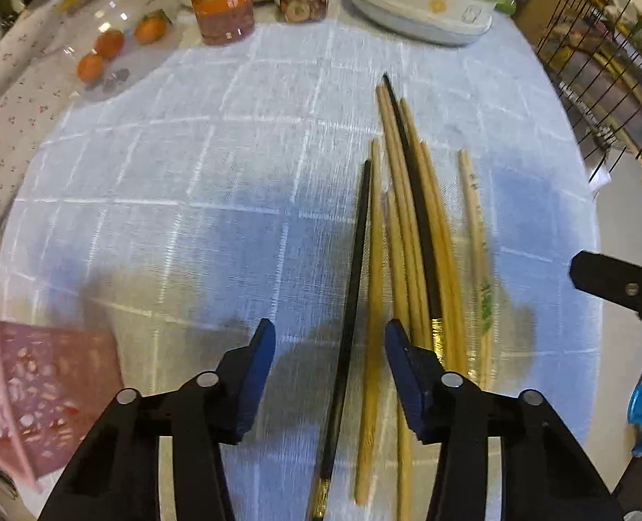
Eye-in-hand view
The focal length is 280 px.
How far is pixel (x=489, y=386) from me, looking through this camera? 14.5 centimetres
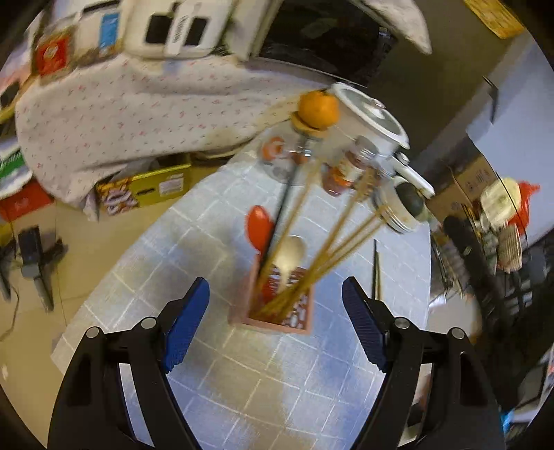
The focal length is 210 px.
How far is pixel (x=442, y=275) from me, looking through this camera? 59.0 centimetres
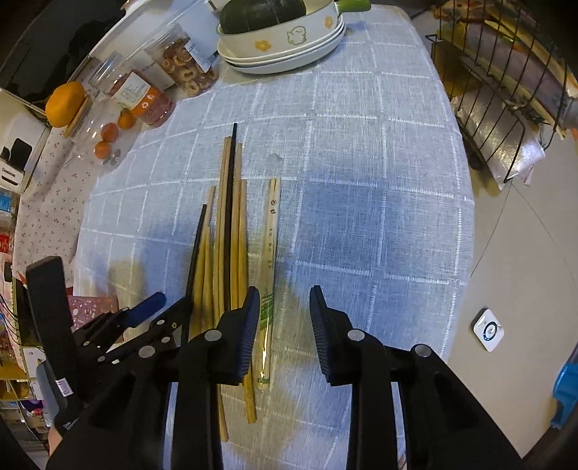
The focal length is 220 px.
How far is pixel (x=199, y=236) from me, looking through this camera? 21.2 centimetres
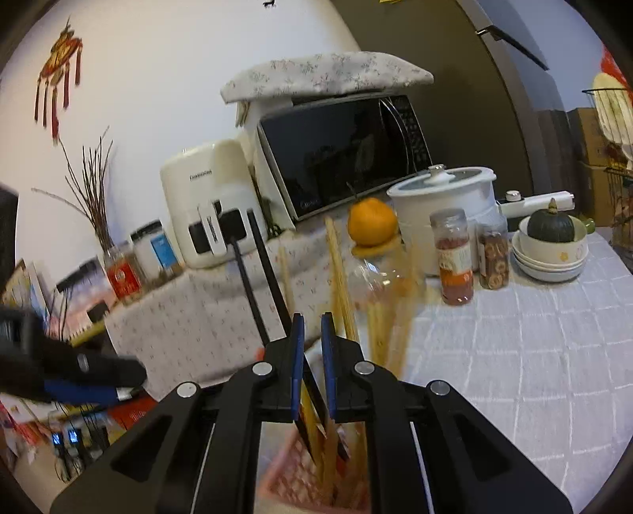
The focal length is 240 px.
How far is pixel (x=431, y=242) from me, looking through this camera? 39.5 centimetres
